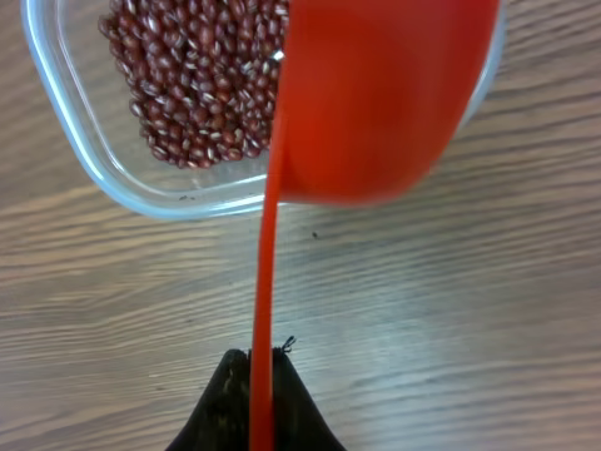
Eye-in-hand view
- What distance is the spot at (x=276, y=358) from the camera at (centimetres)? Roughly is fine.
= 9
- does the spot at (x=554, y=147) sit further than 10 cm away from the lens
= Yes
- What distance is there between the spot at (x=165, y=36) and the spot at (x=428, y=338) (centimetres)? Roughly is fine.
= 22
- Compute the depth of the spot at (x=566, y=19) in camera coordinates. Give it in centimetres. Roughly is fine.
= 19
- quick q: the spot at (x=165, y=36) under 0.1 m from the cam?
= No
